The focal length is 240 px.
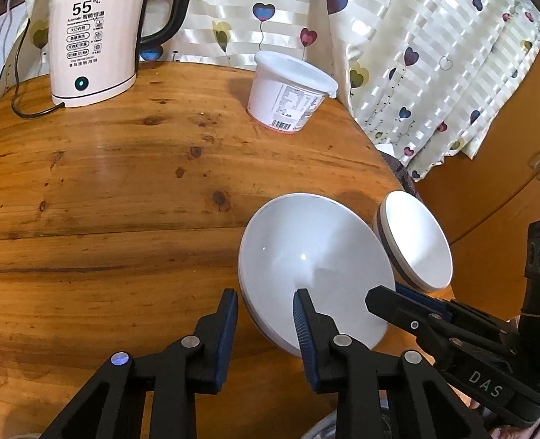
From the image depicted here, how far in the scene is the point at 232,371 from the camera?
0.135 metres

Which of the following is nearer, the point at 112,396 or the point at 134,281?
the point at 112,396

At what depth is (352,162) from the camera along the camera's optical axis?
34.1cm

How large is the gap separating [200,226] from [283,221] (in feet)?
0.250

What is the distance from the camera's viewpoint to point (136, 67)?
0.865 feet

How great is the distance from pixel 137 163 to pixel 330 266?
0.197 metres

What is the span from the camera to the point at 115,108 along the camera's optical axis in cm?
23.4

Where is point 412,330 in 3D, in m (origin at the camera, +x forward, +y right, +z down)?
(0.110, 0.085, 0.063)

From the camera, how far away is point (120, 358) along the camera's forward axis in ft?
0.191

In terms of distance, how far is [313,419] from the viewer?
12.9 centimetres

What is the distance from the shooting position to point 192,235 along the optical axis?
18.2 centimetres

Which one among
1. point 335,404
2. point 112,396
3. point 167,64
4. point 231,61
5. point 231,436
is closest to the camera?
point 112,396

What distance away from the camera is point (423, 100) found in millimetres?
613

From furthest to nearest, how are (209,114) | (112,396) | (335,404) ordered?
(209,114) → (335,404) → (112,396)

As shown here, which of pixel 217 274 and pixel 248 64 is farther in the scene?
pixel 248 64

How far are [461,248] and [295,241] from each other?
93.1 centimetres

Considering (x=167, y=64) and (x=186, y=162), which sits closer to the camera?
(x=186, y=162)

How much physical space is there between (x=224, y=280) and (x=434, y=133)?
2.937 feet

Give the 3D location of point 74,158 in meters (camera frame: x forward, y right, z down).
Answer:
(0.175, -0.198, -0.068)

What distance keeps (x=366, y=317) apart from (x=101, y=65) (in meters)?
0.385

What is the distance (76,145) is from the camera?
184 mm

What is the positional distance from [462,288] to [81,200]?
44.19 inches

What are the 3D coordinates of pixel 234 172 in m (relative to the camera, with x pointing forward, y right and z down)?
(0.237, -0.036, -0.048)
